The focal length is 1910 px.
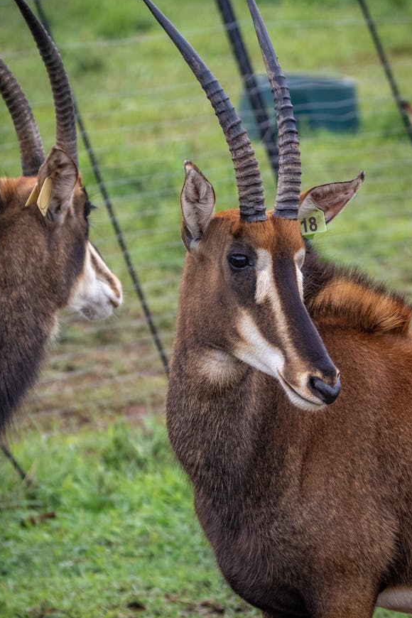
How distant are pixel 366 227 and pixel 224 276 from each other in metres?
12.8

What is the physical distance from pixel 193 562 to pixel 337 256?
25.4ft

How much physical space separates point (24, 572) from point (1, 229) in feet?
8.47

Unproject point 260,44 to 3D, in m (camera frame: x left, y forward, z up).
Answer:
(-0.21, 7.41, 1.02)

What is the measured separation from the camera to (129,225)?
18.5 meters

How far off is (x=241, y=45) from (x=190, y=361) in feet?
19.3

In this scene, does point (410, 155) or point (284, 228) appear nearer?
point (284, 228)

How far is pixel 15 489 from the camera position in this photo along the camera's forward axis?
38.6 ft

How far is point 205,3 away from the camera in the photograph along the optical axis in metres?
29.0

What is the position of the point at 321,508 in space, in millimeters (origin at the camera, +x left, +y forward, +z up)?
(-394, 6541, -681)

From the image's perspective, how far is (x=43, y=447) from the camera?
490 inches

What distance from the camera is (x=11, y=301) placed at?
811cm

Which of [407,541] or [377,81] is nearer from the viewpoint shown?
[407,541]

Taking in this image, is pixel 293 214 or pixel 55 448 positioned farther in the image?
pixel 55 448

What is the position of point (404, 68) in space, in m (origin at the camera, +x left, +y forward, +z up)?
(-2.73, 26.28, 3.30)

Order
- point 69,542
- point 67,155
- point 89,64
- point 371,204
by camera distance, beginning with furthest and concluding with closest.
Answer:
1. point 89,64
2. point 371,204
3. point 69,542
4. point 67,155

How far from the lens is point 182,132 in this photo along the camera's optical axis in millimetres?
22324

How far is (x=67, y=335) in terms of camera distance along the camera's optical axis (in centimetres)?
1532

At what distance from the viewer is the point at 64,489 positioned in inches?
461

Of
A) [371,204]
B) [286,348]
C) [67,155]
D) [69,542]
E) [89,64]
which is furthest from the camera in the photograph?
[89,64]

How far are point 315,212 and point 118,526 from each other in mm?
4145

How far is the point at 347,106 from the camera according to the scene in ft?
74.0

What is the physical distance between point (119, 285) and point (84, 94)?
14571 millimetres
